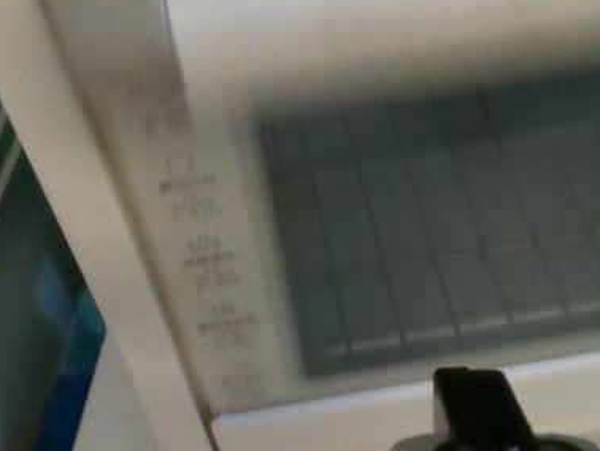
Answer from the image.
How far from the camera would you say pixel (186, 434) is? 36.0 cm
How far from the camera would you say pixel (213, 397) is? 35.7 cm
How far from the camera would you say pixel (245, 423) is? 36.4 cm
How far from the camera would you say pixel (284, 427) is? 36.9 cm
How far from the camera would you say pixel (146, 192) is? 28.0 cm
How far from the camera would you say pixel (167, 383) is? 33.6 cm
